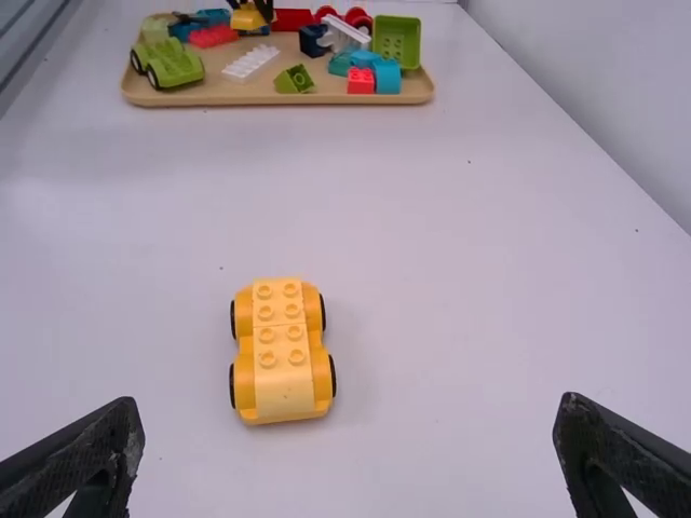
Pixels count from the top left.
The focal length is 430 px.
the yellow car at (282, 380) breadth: 5.1 cm.
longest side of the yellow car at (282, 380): 8.7 cm.
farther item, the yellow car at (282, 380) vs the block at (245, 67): The block.
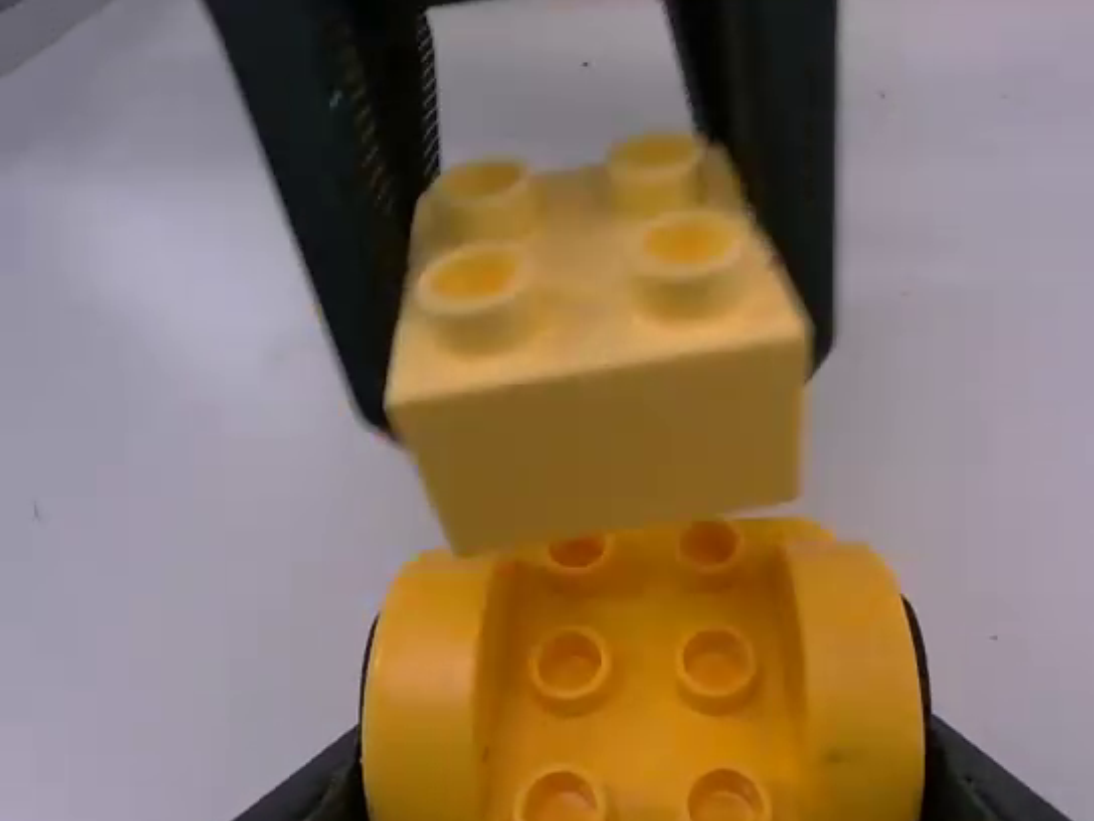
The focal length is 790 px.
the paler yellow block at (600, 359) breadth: 3.3 cm.
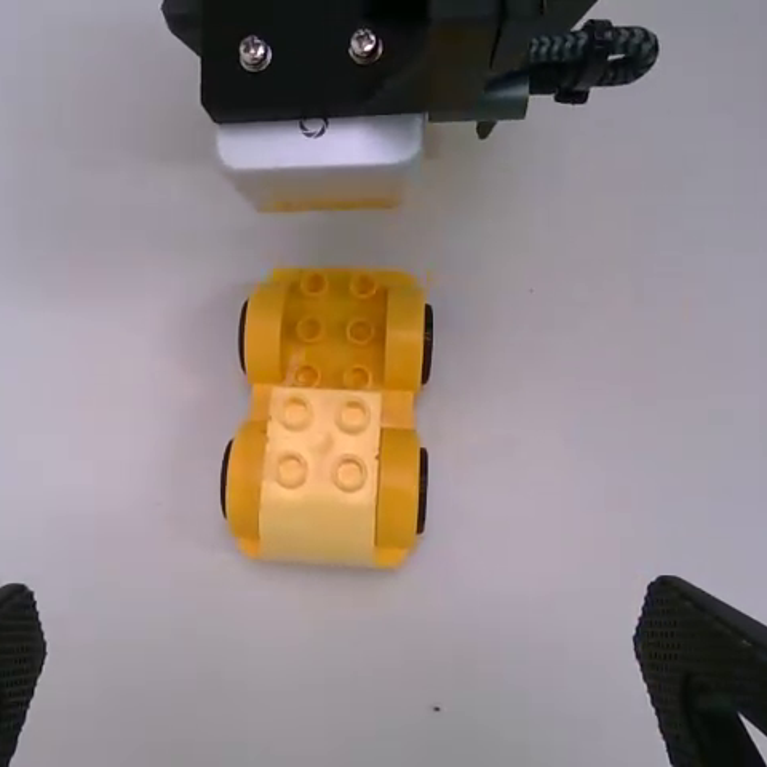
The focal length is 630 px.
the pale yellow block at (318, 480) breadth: 3.2 cm.
